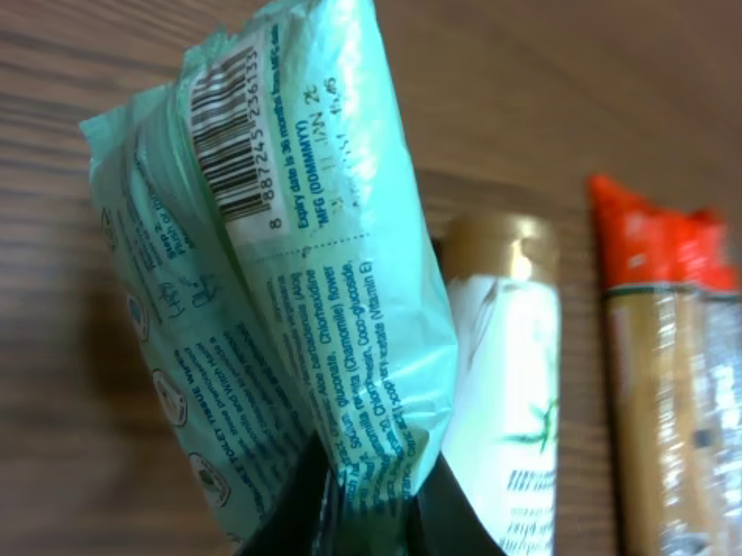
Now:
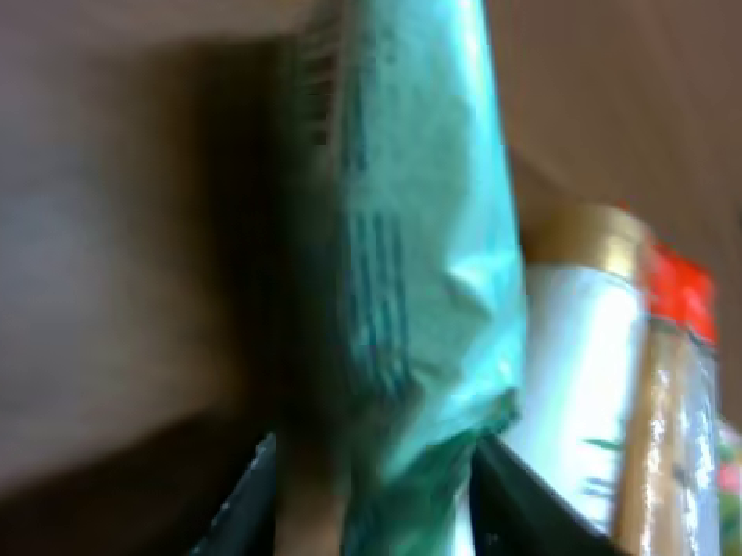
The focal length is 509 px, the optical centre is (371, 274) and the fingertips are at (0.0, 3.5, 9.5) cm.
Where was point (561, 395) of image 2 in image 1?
[472, 404]
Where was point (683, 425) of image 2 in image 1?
[700, 387]
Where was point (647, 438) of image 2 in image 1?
[654, 412]
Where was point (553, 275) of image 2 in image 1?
[463, 291]
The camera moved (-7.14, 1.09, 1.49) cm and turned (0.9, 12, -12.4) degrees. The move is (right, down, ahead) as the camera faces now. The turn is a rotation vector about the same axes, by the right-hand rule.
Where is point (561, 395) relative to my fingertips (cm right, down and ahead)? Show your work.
In image 1: (472, 404)
Lens distortion: small
Corrected for the turn = (472, 404) rotated by (-0.9, -12, 12.4) degrees = (334, 418)
Parallax in x = 334 - 561 = -227 px
Pixels from centre = 334 - 371 = -37 px
Depth = (focal length * move right - pixels from centre * move ahead) / parallax = (509 * (-7.14) - (-37) * 1.49) / (-227) = (-3634.26 - (-55.13)) / (-227) = -3579.13 / (-227) = 15.8 cm
Right of the camera = (x - centre x) * depth / focal length = (561 - 371) * 15.8 / 509 = 5.9 cm
Down from the camera = (y - centre y) * depth / focal length = (395 - 274) * 15.8 / 509 = 3.8 cm
Offset = (right, down, depth) - fingertips = (5.9, 3.8, 15.8) - (0.0, 3.5, 9.5) = (5.9, 0.3, 6.3) cm
Is that point where the fingertips would close? no
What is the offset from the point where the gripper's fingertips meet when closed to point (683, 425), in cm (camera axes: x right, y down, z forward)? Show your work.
In image 1: (700, 387)
Lens distortion: small
Corrected for the turn = (700, 387) rotated by (-0.9, -12, 12.4) degrees = (538, 435)
Parallax in x = 538 - 683 = -145 px
Pixels from centre = 538 - 371 = 167 px
Depth = (focal length * move right - pixels from centre * move ahead) / parallax = (509 * (-7.14) - 167 * 1.49) / (-145) = (-3634.26 - 248.83) / (-145) = -3883.09 / (-145) = 26.8 cm
Right of the camera ≈ 16.6 cm
Down from the camera ≈ 8.1 cm
Offset = (right, down, depth) - fingertips = (16.6, 8.1, 26.8) - (0.0, 3.5, 9.5) = (16.6, 4.6, 17.3) cm
Is that point where the fingertips would close? no
